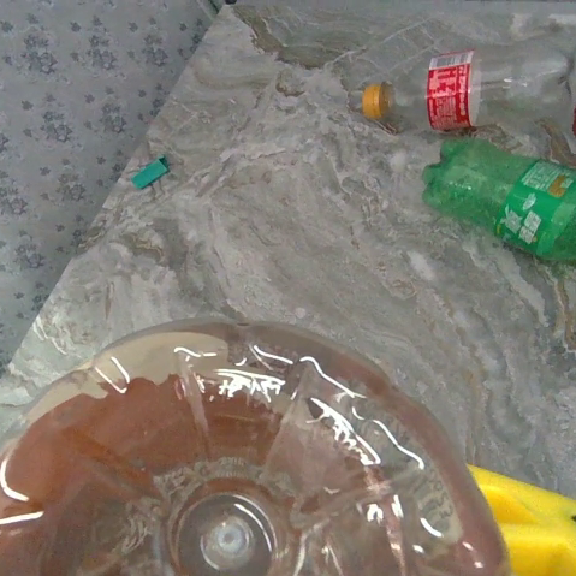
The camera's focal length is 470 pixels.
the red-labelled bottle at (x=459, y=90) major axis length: 0.19m
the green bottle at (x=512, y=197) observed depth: 0.32m
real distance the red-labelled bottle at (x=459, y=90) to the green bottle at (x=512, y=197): 0.11m
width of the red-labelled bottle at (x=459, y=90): 0.06m
